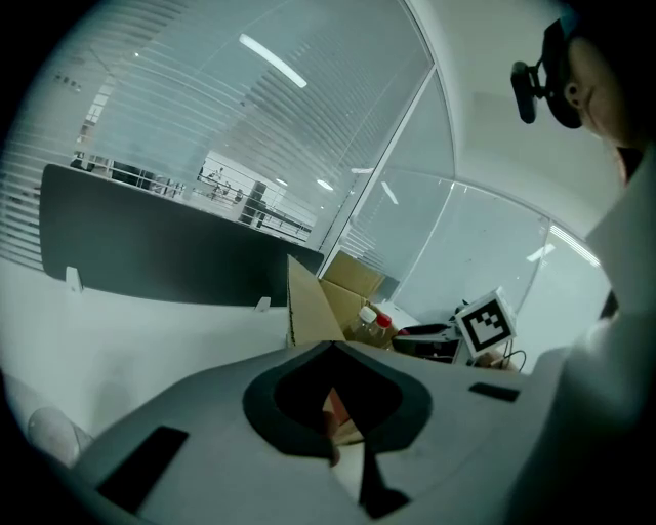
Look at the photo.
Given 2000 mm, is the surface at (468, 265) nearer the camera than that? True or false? True
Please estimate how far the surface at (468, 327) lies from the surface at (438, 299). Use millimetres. 1574 mm
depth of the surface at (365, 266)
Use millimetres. 415 mm
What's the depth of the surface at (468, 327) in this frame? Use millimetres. 155 mm
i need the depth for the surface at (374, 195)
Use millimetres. 673 mm
